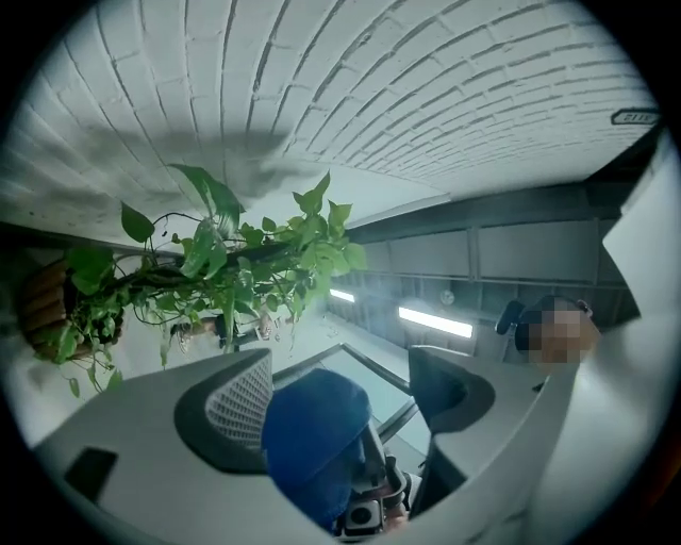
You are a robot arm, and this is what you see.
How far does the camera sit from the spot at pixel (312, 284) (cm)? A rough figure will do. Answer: 76 cm
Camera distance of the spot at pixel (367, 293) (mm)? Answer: 4040 mm
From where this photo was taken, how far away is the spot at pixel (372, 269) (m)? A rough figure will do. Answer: 3.12 m
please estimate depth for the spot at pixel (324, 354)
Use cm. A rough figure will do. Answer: 345 cm
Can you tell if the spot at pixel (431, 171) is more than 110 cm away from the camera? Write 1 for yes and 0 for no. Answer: 0
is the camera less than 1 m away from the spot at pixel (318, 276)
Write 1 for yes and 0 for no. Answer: 1
